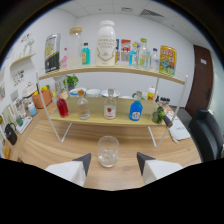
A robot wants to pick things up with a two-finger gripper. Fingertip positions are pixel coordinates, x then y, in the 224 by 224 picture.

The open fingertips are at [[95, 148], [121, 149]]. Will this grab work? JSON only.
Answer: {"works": true}

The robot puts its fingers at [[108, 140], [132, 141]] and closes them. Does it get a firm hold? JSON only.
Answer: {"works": false, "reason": "finger_hits_object"}

